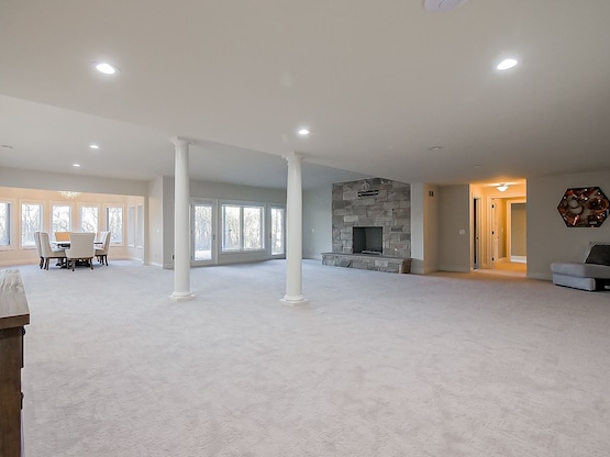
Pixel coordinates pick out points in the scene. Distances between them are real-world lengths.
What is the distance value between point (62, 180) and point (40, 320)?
621 cm

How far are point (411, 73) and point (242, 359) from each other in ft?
8.68

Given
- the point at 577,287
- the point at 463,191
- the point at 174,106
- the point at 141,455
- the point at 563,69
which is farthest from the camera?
the point at 463,191

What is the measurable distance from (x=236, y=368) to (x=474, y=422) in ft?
5.45

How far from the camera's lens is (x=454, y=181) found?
862 cm

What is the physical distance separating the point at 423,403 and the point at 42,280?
25.4 feet

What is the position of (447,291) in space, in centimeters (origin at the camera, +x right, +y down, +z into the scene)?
(255, 113, 620)

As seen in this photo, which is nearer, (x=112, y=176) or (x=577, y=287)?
(x=577, y=287)

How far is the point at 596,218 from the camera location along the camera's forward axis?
721 centimetres

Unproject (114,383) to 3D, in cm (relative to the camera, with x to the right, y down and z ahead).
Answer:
(-137, 111, 236)

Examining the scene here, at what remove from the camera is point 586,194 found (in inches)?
287

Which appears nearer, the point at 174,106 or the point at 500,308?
the point at 174,106

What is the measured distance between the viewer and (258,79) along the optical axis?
8.57 ft

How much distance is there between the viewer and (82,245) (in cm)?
857

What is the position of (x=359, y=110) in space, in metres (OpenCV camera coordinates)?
(0.53, -1.16, 3.37)

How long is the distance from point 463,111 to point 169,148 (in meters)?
4.73

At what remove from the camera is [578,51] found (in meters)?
2.31

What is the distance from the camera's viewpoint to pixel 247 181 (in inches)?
396

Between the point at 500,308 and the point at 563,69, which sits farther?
the point at 500,308

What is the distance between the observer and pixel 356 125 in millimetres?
3869

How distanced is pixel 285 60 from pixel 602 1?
174 cm

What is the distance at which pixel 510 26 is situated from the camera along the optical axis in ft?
6.58

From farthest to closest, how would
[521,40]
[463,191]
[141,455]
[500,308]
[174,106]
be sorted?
[463,191] > [500,308] > [174,106] > [521,40] > [141,455]
